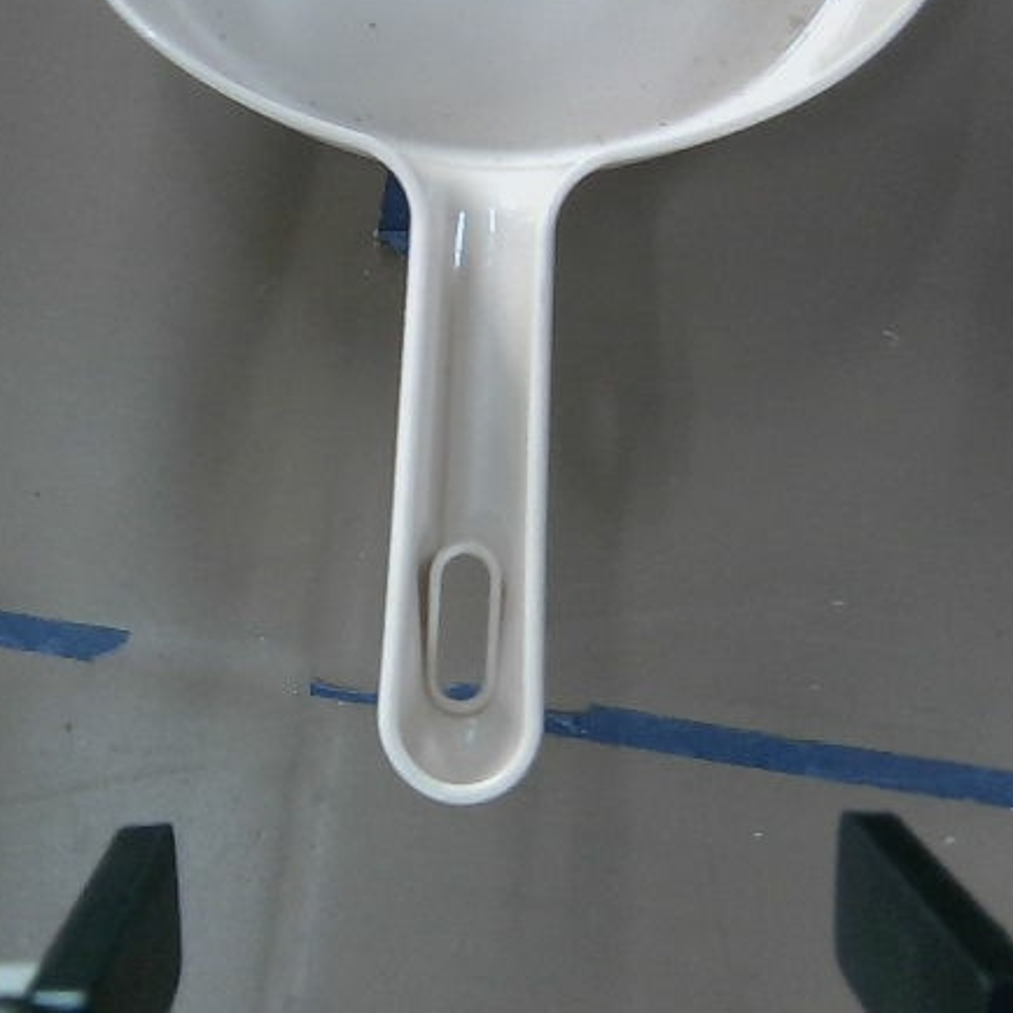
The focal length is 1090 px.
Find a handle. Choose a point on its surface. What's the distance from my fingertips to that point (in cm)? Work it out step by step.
Where the fingertips would meet: pixel (497, 843), depth ≈ 16.0 cm
Handle: pixel (477, 323), depth ≈ 23.0 cm
Ahead = object depth - fingertip depth = 23.0 - 16.0 = 7.0 cm
Right of the fingertips ≈ 0.1 cm
Down from the fingertips ≈ -8.5 cm
Distance = sqrt(ahead^2 + right^2 + down^2) = sqrt(7.0^2 + 0.1^2 + (-8.5)^2) = 11.0 cm
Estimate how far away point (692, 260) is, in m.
0.275
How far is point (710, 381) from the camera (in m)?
0.276
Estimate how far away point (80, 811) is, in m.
0.285
